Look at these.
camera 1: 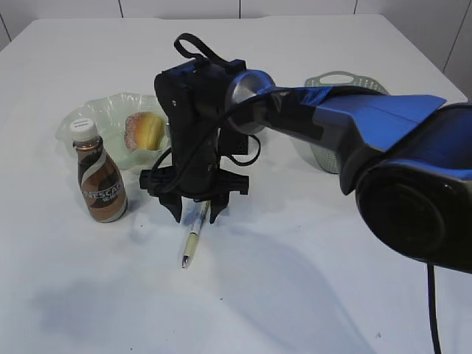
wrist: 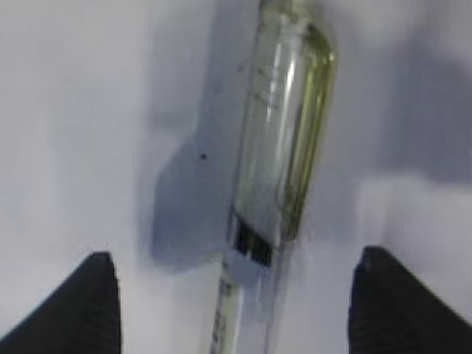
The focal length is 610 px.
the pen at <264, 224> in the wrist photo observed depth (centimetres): 12.4
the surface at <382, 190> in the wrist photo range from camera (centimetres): 13.0
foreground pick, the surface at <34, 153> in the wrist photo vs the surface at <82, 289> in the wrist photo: surface at <82, 289> in the wrist photo
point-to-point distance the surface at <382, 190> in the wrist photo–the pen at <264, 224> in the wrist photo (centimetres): 2.7
